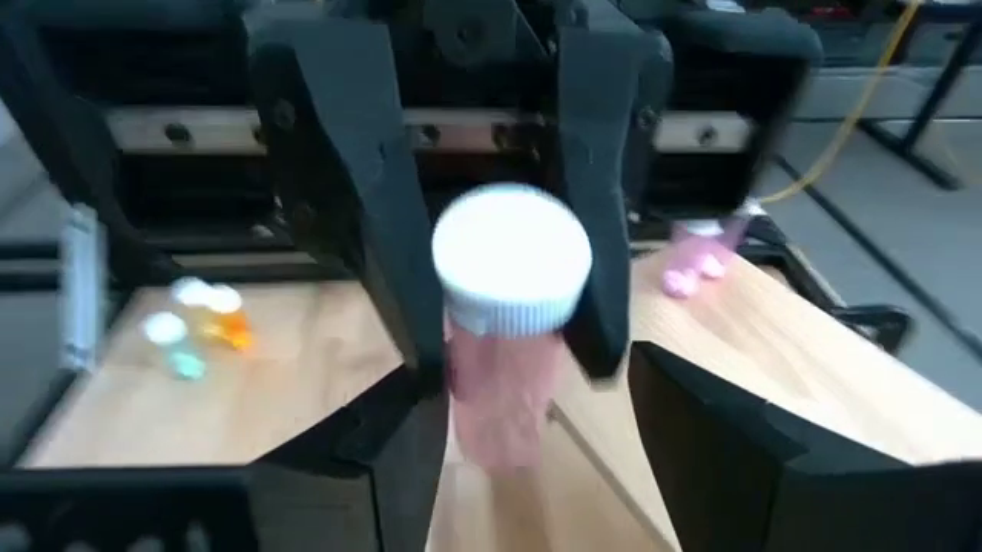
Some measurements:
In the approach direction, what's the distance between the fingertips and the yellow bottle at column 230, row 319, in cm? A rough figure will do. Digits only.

31

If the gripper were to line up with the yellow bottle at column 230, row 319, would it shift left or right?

left

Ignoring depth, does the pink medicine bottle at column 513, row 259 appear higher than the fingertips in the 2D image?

yes

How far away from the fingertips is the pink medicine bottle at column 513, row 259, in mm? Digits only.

32

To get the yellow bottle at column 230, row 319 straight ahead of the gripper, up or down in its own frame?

down

